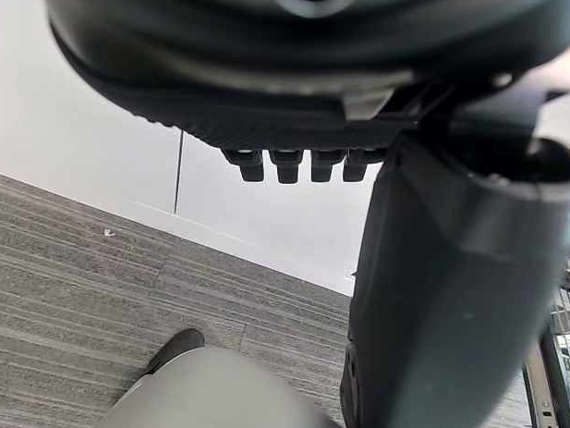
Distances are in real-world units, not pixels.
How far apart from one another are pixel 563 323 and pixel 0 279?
83.5 centimetres

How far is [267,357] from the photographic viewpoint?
23.25 inches

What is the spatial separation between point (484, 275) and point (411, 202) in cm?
1.6

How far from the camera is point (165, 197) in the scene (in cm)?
52.4

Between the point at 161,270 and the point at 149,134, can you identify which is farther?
the point at 161,270

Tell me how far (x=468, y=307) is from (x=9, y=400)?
67.3 cm

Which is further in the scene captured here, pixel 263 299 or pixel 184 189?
pixel 263 299

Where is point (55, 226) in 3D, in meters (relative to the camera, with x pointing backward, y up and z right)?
(-0.564, -0.027, -0.457)

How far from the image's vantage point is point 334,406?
584 mm

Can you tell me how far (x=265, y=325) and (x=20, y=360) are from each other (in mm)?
433

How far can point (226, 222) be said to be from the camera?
0.56m

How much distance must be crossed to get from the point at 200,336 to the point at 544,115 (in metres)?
0.63

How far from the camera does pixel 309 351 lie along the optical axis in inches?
24.63

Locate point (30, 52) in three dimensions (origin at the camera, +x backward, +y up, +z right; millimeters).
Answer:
(-331, 187, -294)

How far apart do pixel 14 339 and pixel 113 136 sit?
39.0 cm

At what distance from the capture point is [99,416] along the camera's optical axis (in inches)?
18.12

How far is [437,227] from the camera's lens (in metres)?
0.04

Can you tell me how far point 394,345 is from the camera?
0.166ft

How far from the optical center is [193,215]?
0.56 meters

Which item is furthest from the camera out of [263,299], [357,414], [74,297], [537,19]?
[263,299]

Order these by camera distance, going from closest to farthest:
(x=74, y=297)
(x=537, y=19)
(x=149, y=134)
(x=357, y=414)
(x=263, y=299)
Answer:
(x=537, y=19), (x=357, y=414), (x=149, y=134), (x=74, y=297), (x=263, y=299)

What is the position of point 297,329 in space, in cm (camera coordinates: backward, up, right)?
(-64.2, -27.9, 3.2)
